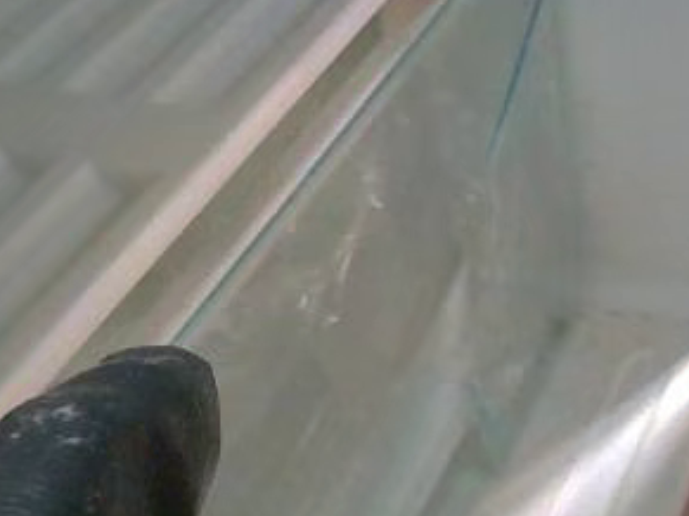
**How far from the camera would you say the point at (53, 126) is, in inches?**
10.8in

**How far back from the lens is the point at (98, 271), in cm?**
22.7cm

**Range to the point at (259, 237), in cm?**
26.5cm

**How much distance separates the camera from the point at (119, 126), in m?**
0.265m

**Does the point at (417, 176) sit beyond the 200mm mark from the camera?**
yes

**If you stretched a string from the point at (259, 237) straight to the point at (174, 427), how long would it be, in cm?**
17.7cm

